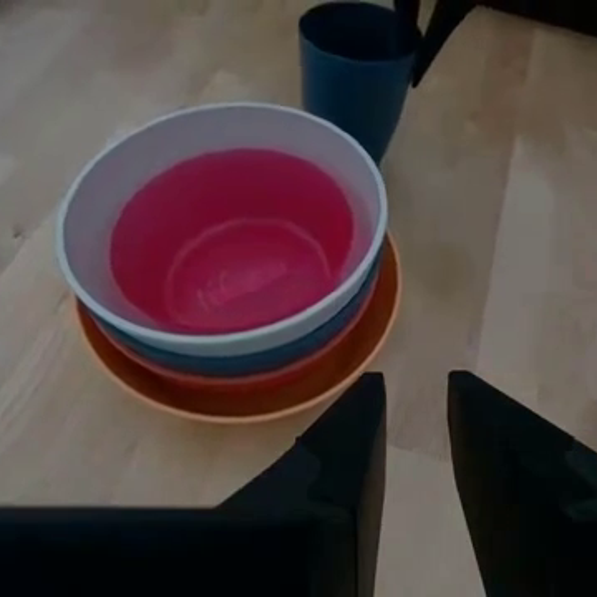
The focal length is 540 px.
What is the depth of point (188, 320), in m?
0.29
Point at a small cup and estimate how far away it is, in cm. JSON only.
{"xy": [359, 67], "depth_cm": 32.0}
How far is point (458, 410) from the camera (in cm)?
9.4
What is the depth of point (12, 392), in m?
0.30
